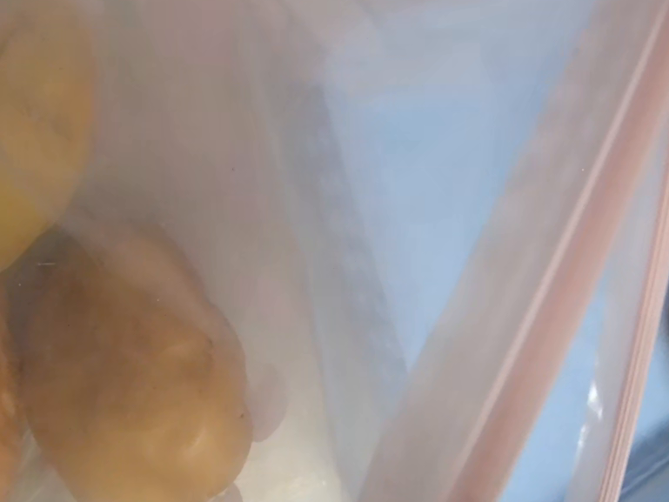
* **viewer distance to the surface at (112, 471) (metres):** 0.169
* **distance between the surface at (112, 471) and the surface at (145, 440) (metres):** 0.013
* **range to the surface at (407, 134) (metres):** 0.260
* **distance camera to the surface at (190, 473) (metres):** 0.173
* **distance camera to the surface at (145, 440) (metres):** 0.168
